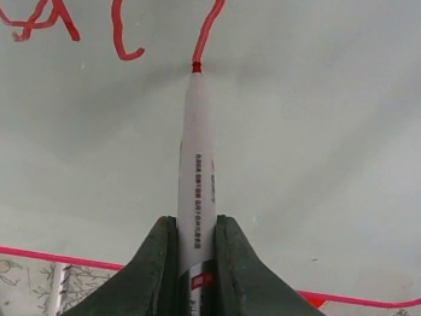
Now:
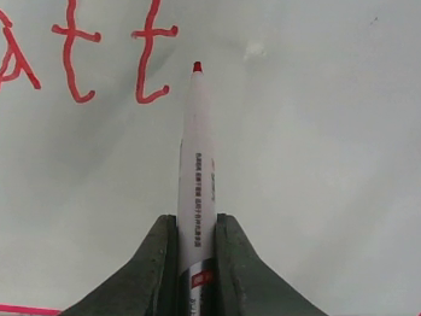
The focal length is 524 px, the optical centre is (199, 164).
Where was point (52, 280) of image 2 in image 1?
[67, 230]
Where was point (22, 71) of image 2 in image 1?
[59, 19]
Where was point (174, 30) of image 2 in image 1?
out of view
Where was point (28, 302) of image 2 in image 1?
[39, 247]
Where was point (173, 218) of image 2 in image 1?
on the gripper
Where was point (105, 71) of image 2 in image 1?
[160, 28]
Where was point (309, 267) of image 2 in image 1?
[342, 240]
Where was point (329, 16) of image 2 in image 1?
out of view
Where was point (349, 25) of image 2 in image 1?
out of view
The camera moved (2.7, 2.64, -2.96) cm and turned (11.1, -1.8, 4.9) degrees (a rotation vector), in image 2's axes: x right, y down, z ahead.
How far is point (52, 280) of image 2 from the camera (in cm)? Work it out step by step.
Same point in image 1: (67, 230)
Lens distortion: small
With the camera's turn undone = (67, 230) rotated by (-11.1, 1.8, -4.9) degrees = (89, 347)
Disparity in y = 347 - 280 = 67 px
Pixels from centre = 347 - 164 = 183 px
Depth = (focal length * move down - pixels from centre * move ahead) / disparity = (524 * 2.64 - 183 * (-2.96)) / 67 = (1383.36 - (-541.68)) / 67 = 1925.04 / 67 = 28.7 cm
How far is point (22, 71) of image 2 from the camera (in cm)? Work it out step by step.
Same point in image 1: (59, 19)
Lens distortion: small
With the camera's turn undone = (59, 19) rotated by (-11.1, 1.8, -4.9) degrees = (73, 136)
Disparity in y = 136 - 71 = 65 px
Pixels from centre = 136 - 164 = -28 px
Depth = (focal length * move down - pixels from centre * move ahead) / disparity = (524 * 2.64 - (-28) * (-2.96)) / 65 = (1383.36 - 82.88) / 65 = 1300.48 / 65 = 20.0 cm
